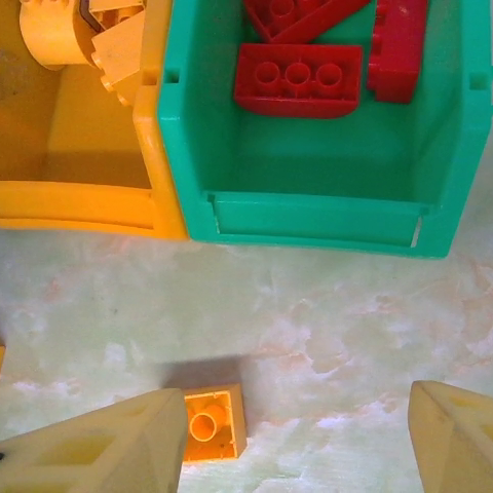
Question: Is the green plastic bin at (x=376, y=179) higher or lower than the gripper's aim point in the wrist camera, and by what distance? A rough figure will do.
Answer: Roughly 15 mm up.

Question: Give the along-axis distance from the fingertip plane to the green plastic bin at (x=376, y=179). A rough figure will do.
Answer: Estimated 141 mm.

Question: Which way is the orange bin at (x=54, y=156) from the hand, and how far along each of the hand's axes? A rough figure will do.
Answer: 145 mm to the left, 21 mm up and 174 mm forward in the gripper frame.

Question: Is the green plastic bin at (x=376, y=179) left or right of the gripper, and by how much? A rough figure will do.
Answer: Should be 45 mm to the right.

